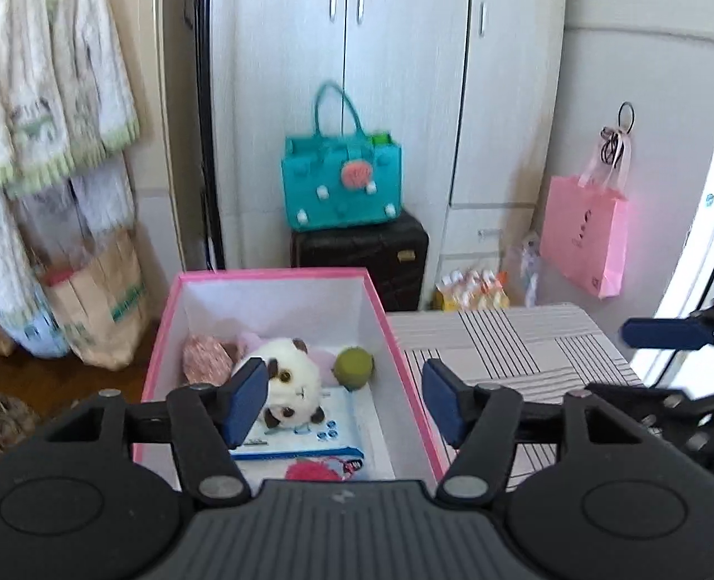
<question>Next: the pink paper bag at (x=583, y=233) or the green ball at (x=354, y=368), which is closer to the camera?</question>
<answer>The green ball sits closer.</answer>
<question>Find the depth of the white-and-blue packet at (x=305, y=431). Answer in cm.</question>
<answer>Around 35.2 centimetres.</answer>
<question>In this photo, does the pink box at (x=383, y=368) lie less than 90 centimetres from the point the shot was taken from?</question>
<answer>Yes.</answer>
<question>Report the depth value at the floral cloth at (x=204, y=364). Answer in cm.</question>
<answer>37.1 centimetres or so.</answer>
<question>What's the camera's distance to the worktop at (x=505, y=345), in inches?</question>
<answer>I'd say 20.7 inches.</answer>
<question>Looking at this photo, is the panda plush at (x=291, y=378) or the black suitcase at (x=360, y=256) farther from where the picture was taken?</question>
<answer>The black suitcase, it's more distant.</answer>
